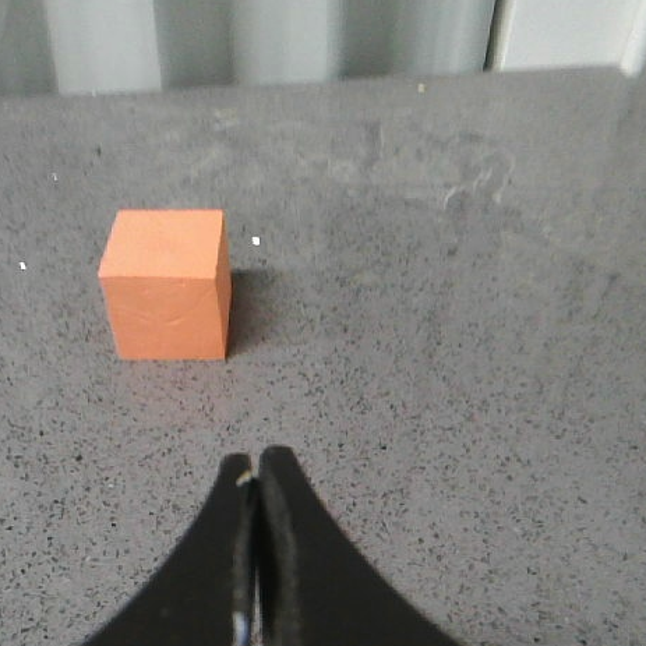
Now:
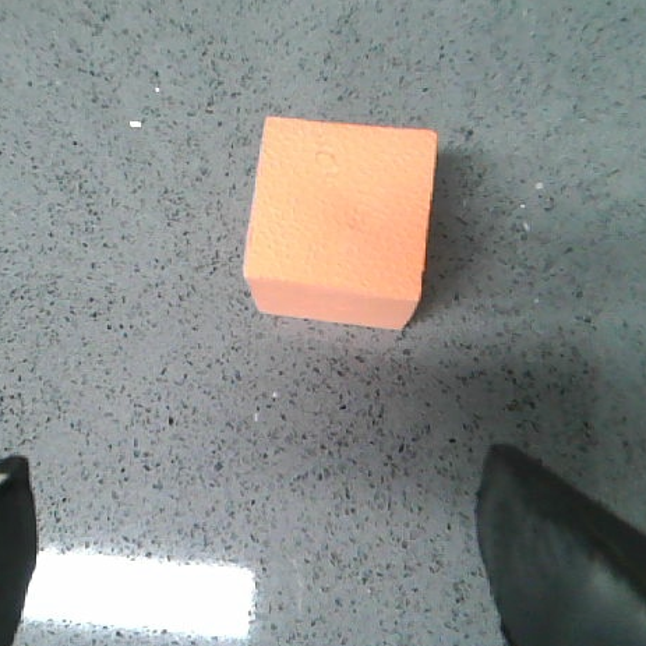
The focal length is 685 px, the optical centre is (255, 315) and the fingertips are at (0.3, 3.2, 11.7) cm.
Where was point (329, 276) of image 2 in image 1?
[156, 271]
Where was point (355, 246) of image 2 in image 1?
[173, 257]
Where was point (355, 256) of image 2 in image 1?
[173, 261]
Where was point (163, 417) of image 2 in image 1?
[36, 431]
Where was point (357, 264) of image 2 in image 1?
[175, 264]
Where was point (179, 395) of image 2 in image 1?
[50, 415]
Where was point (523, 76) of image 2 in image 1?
[295, 235]
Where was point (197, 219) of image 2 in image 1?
[76, 315]
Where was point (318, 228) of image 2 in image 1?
[150, 252]
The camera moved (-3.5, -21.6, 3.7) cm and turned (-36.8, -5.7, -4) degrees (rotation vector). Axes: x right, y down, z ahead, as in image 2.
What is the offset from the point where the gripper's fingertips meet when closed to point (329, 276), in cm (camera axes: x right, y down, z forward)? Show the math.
Same point in image 1: (156, 271)
Lens distortion: small
With the camera's turn undone = (156, 271) rotated by (36.8, 5.7, 4) degrees = (231, -273)
Parallax in y = -273 - 276 = -549 px
Pixels from centre = -273 - 315 = -588 px
Depth = (focal length * move down - pixels from centre * move ahead) / parallax = (685 * (-21.6) - (-588) * 3.7) / (-549) = (-14796 - (-2175.6)) / (-549) = -12620.4 / (-549) = 23.0 cm
Right of the camera = (x - centre x) * depth / focal length = (329 - 255) * 23.0 / 685 = 2.5 cm
Down from the camera = (y - centre y) * depth / focal length = (276 - 315) * 23.0 / 685 = -1.3 cm
From the fingertips = (right, down, depth) - fingertips = (2.5, -1.3, 23.0) - (0.3, 3.2, 11.7) = (2.2, -4.5, 11.3) cm
If I closed now, would that point be between the fingertips? no
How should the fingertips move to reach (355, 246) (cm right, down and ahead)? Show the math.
Same point in image 1: (173, 257)
Lens distortion: small
With the camera's turn undone = (173, 257) rotated by (36.8, 5.7, 4) degrees = (253, -297)
Parallax in y = -297 - 246 = -543 px
Pixels from centre = -297 - 315 = -612 px
Depth = (focal length * move down - pixels from centre * move ahead) / parallax = (685 * (-21.6) - (-612) * 3.7) / (-543) = (-14796 - (-2264.4)) / (-543) = -12531.6 / (-543) = 23.1 cm
Right of the camera = (x - centre x) * depth / focal length = (355 - 255) * 23.1 / 685 = 3.4 cm
Down from the camera = (y - centre y) * depth / focal length = (246 - 315) * 23.1 / 685 = -2.3 cm
From the fingertips = (right, down, depth) - fingertips = (3.4, -2.3, 23.1) - (0.3, 3.2, 11.7) = (3.1, -5.5, 11.4) cm
If I closed now, would that point be between the fingertips? no
